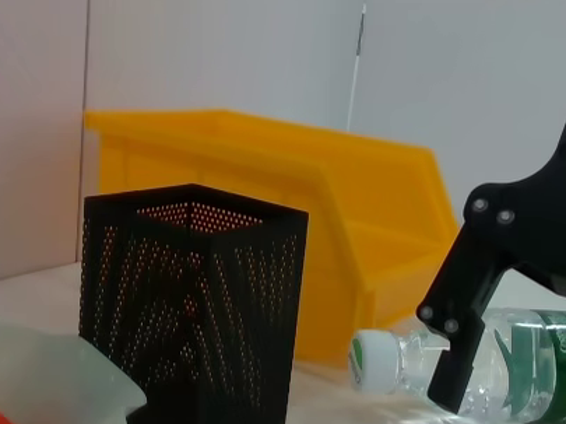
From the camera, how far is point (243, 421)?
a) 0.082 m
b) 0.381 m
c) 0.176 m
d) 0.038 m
b
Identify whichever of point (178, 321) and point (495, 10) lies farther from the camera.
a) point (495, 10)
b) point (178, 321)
a
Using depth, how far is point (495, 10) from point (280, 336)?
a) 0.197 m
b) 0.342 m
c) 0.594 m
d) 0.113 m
c
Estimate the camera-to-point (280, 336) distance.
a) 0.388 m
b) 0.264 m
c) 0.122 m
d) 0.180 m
a
